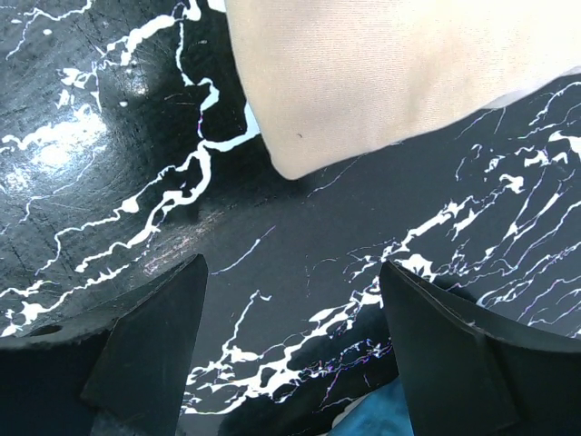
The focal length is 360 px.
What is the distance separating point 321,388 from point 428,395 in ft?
0.551

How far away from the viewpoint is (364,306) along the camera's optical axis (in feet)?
0.739

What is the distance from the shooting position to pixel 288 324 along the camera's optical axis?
0.213 metres

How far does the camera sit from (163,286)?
0.108 meters

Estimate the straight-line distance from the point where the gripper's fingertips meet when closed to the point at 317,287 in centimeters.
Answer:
6.3

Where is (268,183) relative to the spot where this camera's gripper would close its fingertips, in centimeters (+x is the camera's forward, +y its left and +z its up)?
(2.2, 1.1, 3.8)

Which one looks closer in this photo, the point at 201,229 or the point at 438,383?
the point at 438,383

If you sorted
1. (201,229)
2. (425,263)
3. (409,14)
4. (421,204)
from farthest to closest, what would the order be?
(425,263), (421,204), (201,229), (409,14)

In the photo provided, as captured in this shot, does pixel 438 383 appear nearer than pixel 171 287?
Yes

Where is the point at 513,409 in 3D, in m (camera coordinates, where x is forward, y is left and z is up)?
(0.061, -0.038, -0.033)

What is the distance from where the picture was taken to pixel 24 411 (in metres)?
0.055

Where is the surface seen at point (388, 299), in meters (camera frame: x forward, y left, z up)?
(0.137, -0.036, -0.030)

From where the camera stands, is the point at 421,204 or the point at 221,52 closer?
the point at 221,52

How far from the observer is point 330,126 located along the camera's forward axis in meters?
0.138

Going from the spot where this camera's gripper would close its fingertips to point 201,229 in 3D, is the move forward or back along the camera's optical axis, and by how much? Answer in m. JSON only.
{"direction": "forward", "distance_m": 0.022}

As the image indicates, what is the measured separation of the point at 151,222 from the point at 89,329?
0.301ft

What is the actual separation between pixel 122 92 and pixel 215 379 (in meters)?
0.167

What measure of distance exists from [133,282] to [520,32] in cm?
20.1

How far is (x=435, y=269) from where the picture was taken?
0.230 metres

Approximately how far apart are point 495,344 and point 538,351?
0.012 m

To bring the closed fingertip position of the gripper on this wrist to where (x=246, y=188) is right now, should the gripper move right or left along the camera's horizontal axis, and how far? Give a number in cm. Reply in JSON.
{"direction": "left", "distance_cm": 2.1}

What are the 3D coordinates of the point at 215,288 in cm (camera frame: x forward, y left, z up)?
(18.8, 4.1, -3.5)

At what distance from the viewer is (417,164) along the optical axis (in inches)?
7.54

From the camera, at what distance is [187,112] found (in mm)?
147

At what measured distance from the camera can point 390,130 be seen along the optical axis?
148 mm

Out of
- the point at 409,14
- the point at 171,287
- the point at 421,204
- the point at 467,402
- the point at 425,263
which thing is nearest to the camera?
the point at 467,402

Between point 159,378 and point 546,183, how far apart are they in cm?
24.8
